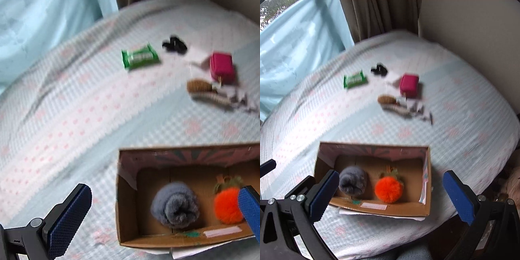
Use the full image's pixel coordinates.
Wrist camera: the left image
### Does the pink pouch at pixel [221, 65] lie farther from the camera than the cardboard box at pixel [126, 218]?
yes

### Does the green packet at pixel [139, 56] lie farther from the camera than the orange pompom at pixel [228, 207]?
yes

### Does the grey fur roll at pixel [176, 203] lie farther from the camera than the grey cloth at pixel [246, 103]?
no

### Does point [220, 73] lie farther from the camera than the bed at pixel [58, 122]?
no

